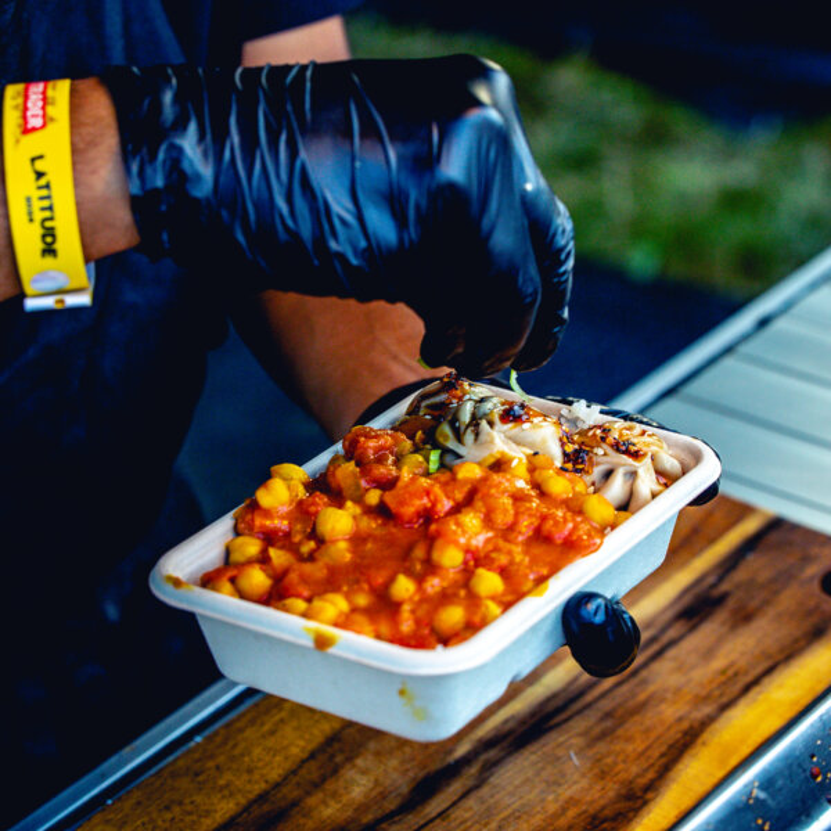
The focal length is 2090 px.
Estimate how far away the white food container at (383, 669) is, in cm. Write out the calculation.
Opposite edges: (152, 590), (720, 475)
Actual size ≈ 21.8 cm
Size in pixels = √((720 - 152)² + (590 - 475)²) = 580 px
Distance = focal length × actual size / size in pixels = 2090 × 21.8 / 580 = 78.6 cm
